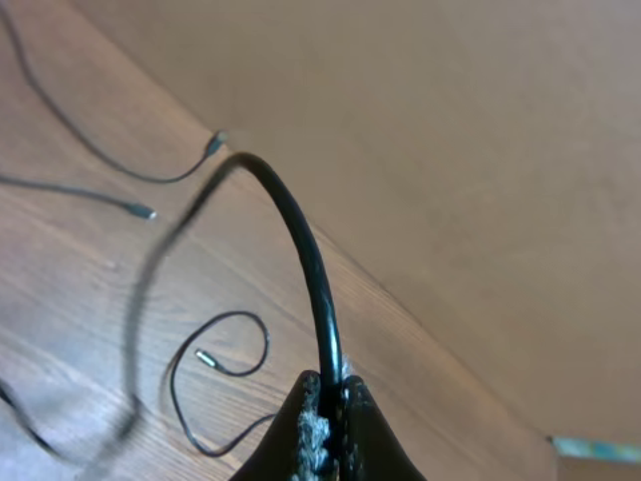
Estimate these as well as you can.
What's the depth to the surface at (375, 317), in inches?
31.6 inches.

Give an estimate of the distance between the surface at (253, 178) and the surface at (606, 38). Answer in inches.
19.7 inches.

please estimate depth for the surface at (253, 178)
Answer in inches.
27.9 inches.

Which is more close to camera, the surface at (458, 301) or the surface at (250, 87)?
The surface at (250, 87).

